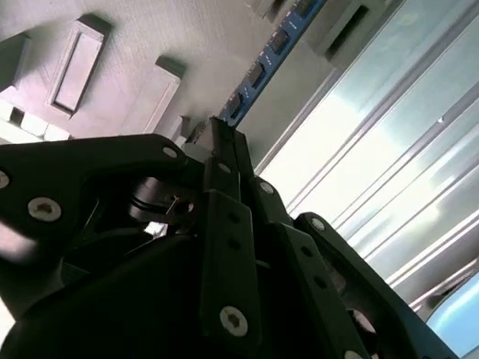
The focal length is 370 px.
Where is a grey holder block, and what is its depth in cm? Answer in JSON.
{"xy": [89, 32], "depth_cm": 19.4}
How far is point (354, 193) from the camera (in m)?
0.261
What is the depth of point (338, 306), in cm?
8.0
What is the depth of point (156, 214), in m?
0.110
